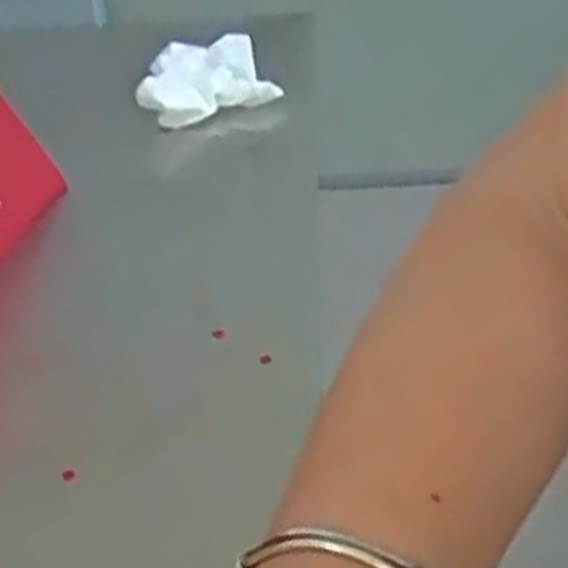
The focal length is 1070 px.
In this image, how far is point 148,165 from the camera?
2.013ft

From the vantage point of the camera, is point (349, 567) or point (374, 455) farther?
point (374, 455)

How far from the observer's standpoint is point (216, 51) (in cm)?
66.7

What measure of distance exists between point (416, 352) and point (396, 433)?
24mm

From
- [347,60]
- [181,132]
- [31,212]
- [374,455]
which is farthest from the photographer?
[347,60]

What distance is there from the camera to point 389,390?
12.10 inches

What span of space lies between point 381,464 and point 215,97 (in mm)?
373

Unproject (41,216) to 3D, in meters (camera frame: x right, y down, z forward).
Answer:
(-0.129, -0.036, 0.562)

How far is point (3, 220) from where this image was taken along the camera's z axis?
0.549 metres

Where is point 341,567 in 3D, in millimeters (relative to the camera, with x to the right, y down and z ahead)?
(14, 67, 260)

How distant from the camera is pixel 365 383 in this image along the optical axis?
12.12 inches

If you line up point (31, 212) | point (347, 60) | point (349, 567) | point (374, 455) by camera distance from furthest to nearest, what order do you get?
point (347, 60) → point (31, 212) → point (374, 455) → point (349, 567)

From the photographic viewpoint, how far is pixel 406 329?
0.311 metres

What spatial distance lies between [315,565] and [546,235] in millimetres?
120

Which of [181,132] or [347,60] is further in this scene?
[347,60]

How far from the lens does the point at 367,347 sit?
0.315 meters

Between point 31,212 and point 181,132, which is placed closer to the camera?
point 31,212

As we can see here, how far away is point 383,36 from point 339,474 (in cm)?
51.8

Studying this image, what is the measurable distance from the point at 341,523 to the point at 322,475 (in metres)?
0.014

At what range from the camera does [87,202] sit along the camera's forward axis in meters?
0.585

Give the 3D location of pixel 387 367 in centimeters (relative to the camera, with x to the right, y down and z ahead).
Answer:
(2.9, 2.4, 30.8)

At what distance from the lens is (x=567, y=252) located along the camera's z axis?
31.5 centimetres
